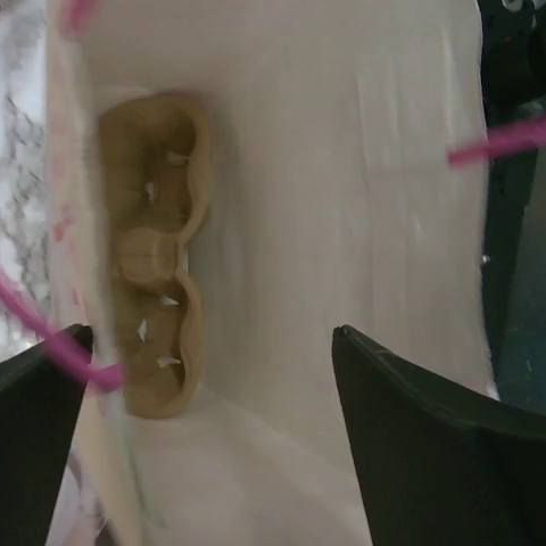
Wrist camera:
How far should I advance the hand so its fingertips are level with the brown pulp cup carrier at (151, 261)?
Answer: 127 mm
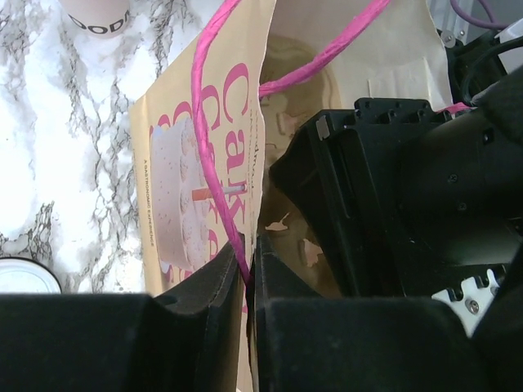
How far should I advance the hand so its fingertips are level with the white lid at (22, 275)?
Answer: 62 mm
